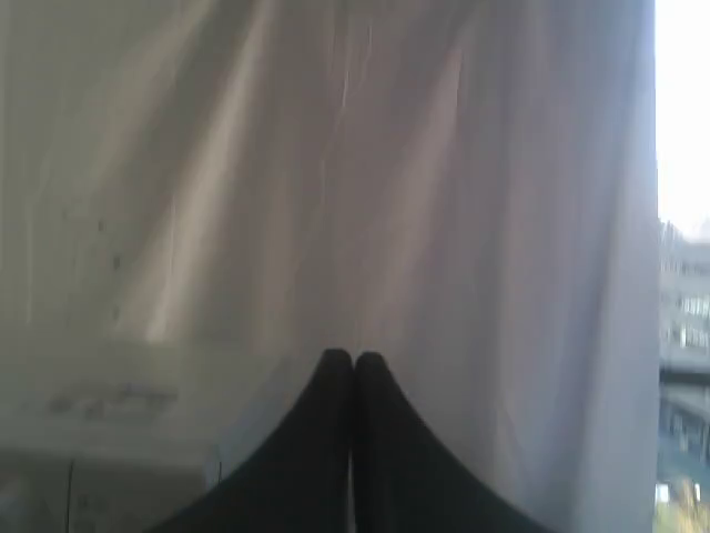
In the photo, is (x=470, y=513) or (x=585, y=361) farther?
(x=585, y=361)

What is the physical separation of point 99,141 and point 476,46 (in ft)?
1.885

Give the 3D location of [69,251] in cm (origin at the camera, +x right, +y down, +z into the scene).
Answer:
(-43.4, 1.3, 84.2)

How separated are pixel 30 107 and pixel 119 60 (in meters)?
0.156

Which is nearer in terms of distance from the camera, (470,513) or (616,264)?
(470,513)

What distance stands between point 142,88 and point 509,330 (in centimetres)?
64.5

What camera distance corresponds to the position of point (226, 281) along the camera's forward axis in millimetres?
815

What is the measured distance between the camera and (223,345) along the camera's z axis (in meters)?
0.816

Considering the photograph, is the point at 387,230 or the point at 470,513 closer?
the point at 470,513

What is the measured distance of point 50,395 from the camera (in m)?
0.442

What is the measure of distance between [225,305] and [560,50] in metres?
0.591

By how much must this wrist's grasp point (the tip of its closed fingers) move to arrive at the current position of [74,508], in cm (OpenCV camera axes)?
(-16.6, 12.7, 21.0)

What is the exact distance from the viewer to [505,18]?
76.1cm

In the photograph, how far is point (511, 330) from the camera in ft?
2.499

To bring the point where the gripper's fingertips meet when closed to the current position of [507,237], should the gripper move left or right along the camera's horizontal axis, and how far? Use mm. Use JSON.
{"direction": "right", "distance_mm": 214}

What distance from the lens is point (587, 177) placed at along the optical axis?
0.747m

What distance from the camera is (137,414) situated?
1.358 feet

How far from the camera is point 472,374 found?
0.774m

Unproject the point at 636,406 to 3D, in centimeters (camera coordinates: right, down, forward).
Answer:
(37.7, 21.9, 73.7)

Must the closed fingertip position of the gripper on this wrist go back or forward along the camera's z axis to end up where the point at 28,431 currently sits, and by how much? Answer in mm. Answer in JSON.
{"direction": "forward", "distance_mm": 250}

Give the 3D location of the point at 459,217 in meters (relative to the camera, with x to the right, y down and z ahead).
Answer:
(0.150, -0.036, 0.773)

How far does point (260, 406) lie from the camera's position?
0.470 m

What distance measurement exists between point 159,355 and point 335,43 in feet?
1.614

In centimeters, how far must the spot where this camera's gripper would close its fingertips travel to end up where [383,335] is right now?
68.1

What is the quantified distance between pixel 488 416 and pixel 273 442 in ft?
2.478
